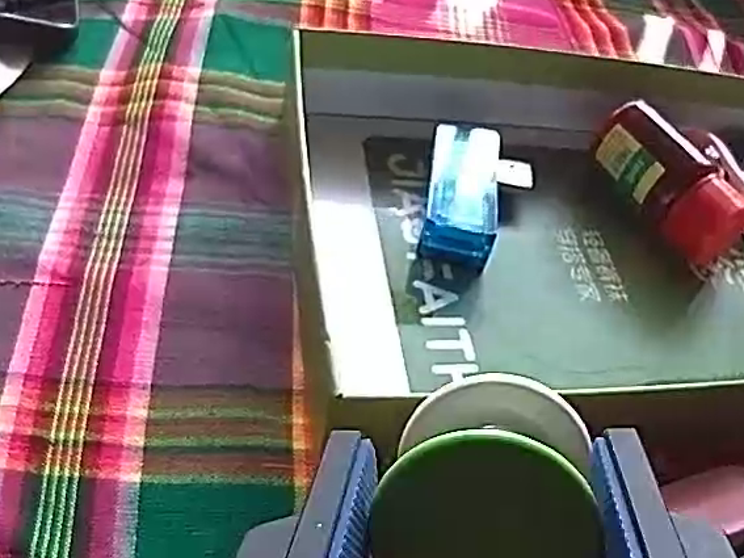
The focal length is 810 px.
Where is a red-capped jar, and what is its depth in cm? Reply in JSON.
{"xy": [700, 209], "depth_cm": 26.0}
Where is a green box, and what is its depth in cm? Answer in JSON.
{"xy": [591, 309], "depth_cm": 24.9}
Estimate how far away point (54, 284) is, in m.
0.20
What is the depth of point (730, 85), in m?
0.32
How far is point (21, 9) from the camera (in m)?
0.26
